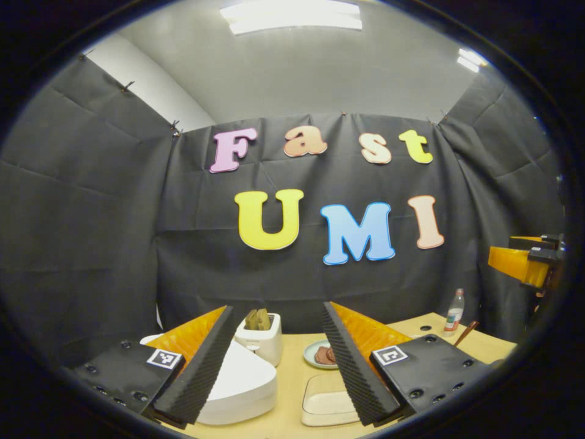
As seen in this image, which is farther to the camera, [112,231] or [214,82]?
[214,82]

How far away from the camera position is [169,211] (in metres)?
0.989

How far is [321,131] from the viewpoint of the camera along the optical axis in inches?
41.81

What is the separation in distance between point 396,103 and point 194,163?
9.281ft

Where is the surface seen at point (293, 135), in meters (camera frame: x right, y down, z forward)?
(0.015, -0.569, 1.068)

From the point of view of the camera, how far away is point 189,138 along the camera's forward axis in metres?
1.167

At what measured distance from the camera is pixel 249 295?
0.846 meters

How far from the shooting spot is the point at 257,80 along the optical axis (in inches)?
75.09

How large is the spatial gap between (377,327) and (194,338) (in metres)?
0.111

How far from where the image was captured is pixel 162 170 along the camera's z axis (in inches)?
40.99

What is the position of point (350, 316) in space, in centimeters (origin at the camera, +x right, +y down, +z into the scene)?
(4.2, 7.7, 11.7)

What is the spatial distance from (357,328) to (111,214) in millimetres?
1067

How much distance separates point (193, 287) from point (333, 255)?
73.1 cm

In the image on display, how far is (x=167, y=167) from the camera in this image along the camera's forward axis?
3.612 ft

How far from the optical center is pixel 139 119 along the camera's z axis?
30.27 inches

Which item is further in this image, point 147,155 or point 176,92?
point 176,92

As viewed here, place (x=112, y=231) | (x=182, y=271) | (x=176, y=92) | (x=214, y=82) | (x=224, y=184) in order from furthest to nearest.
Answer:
1. (x=214, y=82)
2. (x=176, y=92)
3. (x=224, y=184)
4. (x=182, y=271)
5. (x=112, y=231)

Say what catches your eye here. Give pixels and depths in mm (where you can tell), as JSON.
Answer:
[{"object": "white toaster", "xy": [261, 338], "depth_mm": 436}, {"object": "bottle", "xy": [454, 312]}, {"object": "rice container", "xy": [325, 405]}, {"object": "white rice cooker", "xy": [240, 384]}]
